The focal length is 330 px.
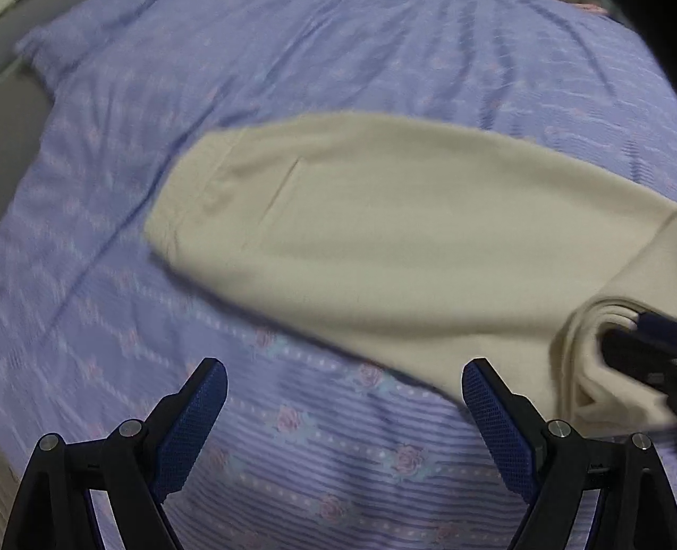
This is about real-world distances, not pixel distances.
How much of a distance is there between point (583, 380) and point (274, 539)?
0.238 m

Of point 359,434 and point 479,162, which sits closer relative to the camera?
point 359,434

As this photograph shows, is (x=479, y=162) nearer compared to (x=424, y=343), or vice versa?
(x=424, y=343)

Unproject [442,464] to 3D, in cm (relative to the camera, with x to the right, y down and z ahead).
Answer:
(6.9, 12.7, 18.6)

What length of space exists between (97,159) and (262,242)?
12.56 inches

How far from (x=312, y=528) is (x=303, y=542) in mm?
15

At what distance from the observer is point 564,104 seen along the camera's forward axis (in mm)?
305

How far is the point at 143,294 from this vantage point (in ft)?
0.921

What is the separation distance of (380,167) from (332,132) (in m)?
0.057

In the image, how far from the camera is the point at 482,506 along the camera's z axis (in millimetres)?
166

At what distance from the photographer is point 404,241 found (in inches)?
9.61

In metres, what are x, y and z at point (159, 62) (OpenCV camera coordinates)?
(-0.263, -0.310, 0.351)

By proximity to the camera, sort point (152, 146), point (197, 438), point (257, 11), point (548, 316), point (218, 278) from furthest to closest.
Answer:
point (257, 11) > point (152, 146) > point (218, 278) > point (548, 316) > point (197, 438)

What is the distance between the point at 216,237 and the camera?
0.818ft

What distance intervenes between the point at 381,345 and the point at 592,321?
15.4 centimetres

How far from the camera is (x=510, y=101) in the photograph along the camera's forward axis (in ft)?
1.018

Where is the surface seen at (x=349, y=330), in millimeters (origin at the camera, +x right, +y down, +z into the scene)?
(7, 38, 219)

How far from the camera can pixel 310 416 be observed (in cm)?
21.3

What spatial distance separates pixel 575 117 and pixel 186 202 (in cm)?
45.1

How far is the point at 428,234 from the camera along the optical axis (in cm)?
24.4

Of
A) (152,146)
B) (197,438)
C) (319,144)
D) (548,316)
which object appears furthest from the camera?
(152,146)

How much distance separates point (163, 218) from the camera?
10.37 inches
